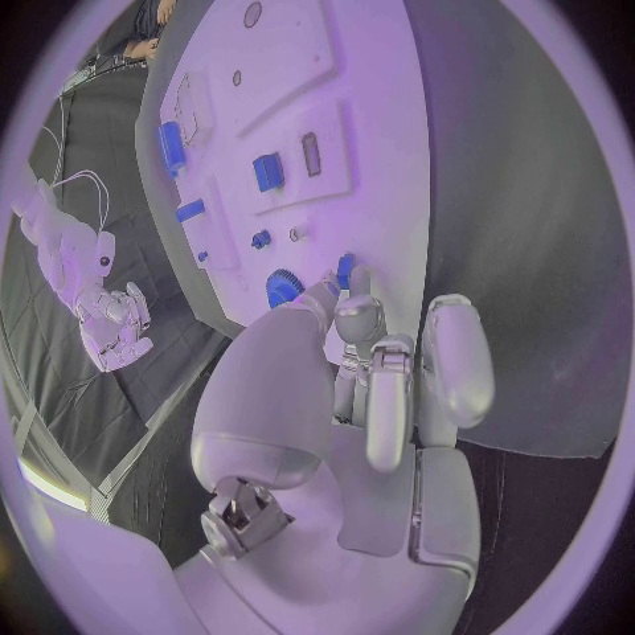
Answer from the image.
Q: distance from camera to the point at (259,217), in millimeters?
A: It's roughly 172 mm from the lens.
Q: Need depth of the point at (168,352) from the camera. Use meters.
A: The depth is 0.944 m.
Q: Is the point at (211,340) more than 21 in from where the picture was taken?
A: Yes.
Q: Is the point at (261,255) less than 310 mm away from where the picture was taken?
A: Yes.
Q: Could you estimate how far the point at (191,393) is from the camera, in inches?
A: That's 36.2 in.
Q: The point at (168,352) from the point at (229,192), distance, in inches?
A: I get 48.2 in.
